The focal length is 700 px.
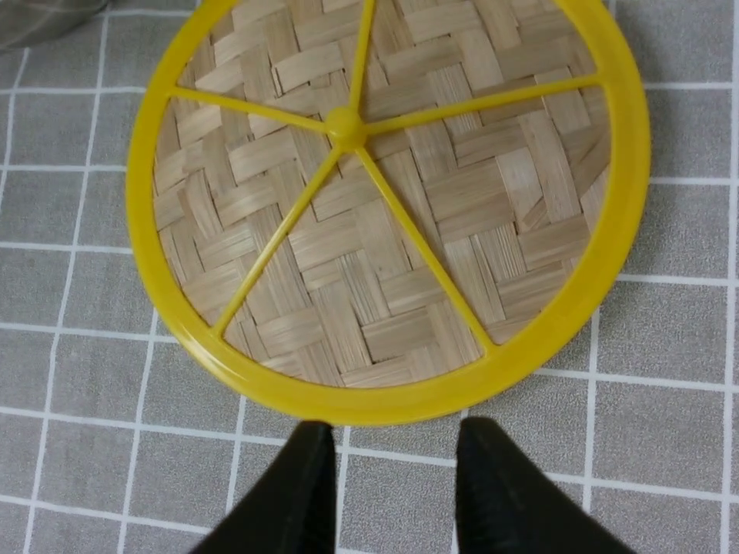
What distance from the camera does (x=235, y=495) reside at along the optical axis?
0.943ft

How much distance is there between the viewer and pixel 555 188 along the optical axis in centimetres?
26.5

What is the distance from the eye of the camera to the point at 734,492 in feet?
0.81

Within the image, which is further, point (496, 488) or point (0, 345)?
point (0, 345)

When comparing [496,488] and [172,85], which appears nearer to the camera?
[496,488]

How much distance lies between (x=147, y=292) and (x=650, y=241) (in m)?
0.21

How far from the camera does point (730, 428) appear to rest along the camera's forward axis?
0.826 ft

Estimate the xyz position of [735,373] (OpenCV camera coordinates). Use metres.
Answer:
(0.133, 0.035, 0.255)

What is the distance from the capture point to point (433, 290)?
264 millimetres

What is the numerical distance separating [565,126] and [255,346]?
148 mm

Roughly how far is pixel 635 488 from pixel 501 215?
0.11 metres

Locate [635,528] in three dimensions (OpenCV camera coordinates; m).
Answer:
(0.096, 0.091, 0.253)

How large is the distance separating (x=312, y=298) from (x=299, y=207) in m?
0.04

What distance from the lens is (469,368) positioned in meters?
0.26

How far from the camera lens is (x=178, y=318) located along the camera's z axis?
292mm

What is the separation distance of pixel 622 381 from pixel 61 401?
9.50 inches

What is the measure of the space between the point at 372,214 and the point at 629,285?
4.04 inches

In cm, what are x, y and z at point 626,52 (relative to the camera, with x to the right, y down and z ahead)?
(9.9, -8.6, 27.1)

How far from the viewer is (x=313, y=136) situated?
283 mm

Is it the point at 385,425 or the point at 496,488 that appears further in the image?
the point at 385,425

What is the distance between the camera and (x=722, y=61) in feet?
0.89
